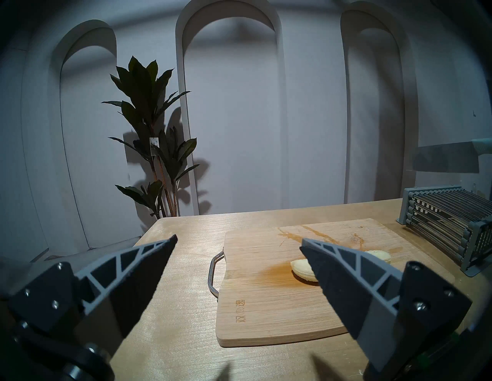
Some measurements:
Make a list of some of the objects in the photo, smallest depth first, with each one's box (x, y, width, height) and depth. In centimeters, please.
1. wooden cutting board: [216, 219, 238, 128], 23.1 cm
2. peeled banana: [290, 250, 101, 32], 25.5 cm
3. green potted plant: [102, 56, 97, 163], 107.6 cm

